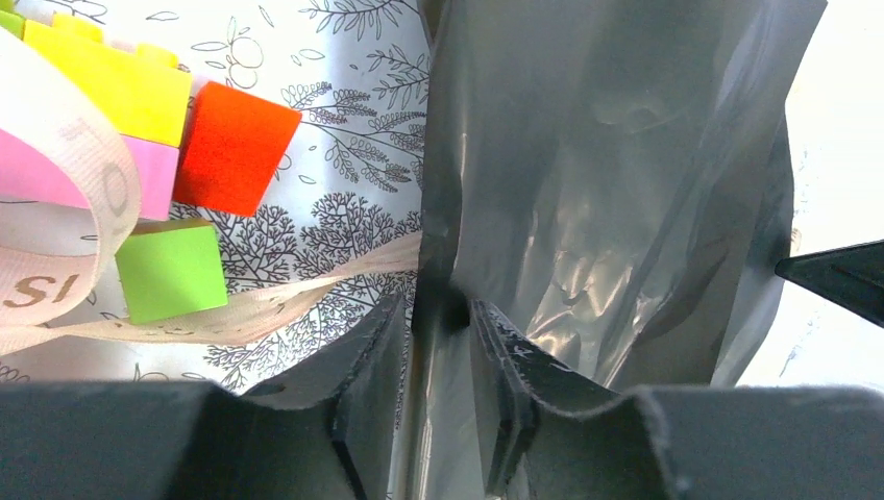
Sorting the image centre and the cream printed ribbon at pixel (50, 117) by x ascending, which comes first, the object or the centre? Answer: the object
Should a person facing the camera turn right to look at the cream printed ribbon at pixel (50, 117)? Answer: yes
